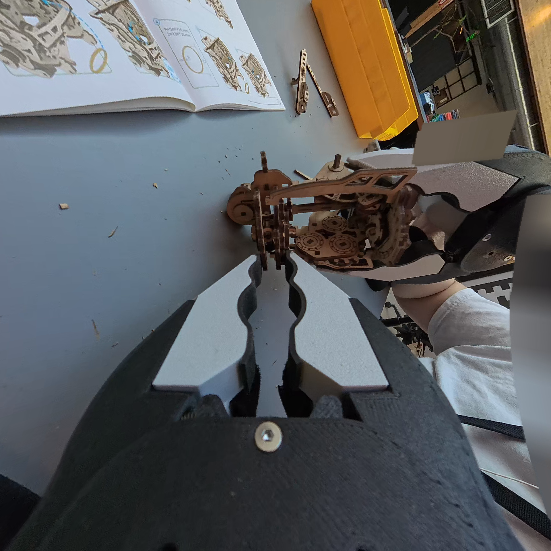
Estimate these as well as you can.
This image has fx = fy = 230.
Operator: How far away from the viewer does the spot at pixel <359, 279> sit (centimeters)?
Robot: Around 34.3cm.
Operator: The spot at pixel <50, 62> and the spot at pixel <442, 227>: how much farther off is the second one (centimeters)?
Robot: Around 8.6cm.
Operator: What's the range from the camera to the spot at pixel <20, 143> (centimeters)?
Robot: Around 9.7cm.
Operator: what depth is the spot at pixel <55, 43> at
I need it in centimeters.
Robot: Around 10.5cm.
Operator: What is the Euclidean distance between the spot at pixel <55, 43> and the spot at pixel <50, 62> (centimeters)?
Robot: Around 1.1cm.
